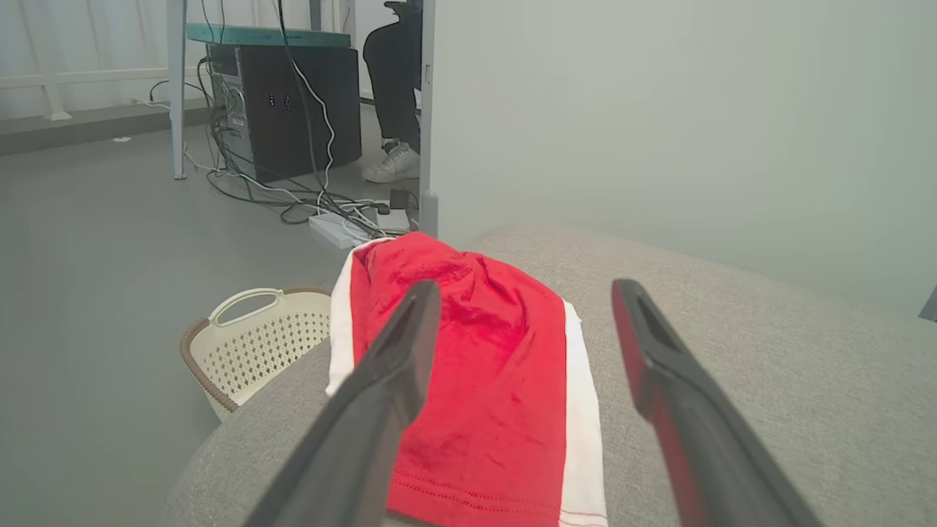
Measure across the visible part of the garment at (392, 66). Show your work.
Actual size ≈ 40.8 cm
Opposite edges: (391, 139), (393, 23)
Apparent size = √((393 - 391)² + (139 - 23)²) = 116 px
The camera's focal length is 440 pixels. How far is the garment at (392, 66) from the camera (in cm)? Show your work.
Depth = focal length × actual size / apparent size = 440 × 40.8 / 116 = 154.8 cm
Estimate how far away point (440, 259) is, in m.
0.342
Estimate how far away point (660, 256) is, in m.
0.532
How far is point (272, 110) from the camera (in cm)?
154.9
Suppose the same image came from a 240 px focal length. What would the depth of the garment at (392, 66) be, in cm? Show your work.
Depth = focal length × actual size / apparent size = 240 × 40.8 / 116 = 84.4 cm
